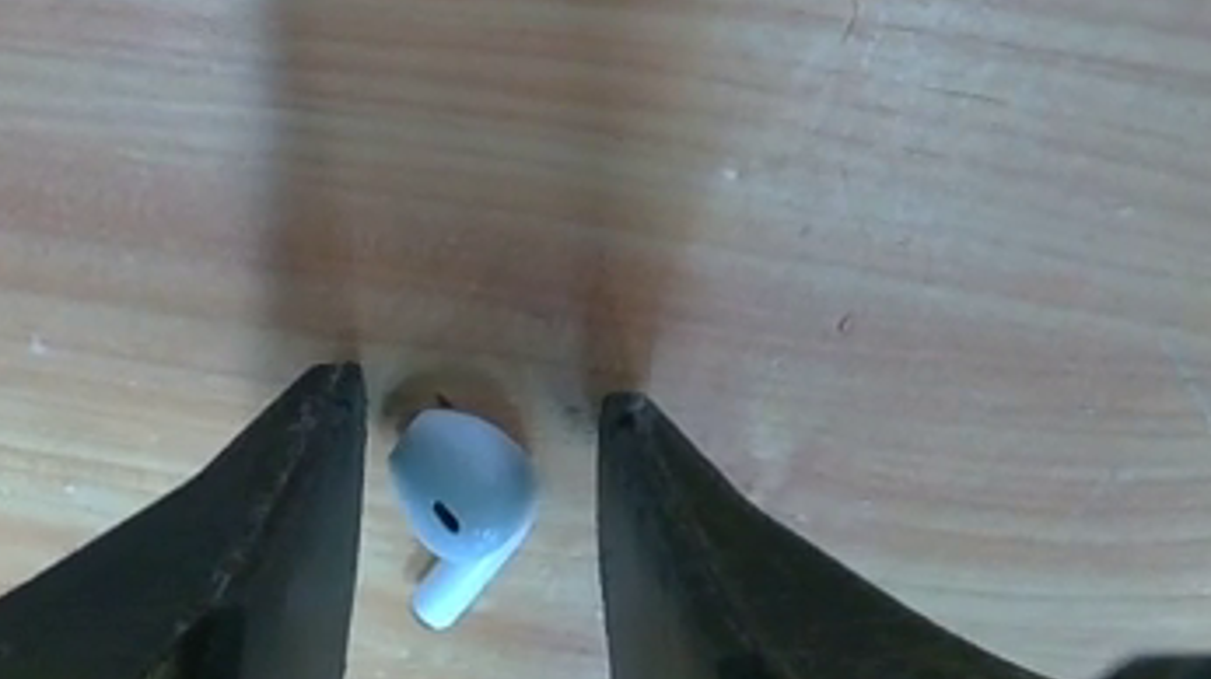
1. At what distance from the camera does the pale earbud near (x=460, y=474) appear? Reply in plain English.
The pale earbud near (x=460, y=474) has a depth from the camera of 5.8 inches.
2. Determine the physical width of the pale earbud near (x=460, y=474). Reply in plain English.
To grasp the pale earbud near (x=460, y=474), the gripper must open about 0.5 inches.
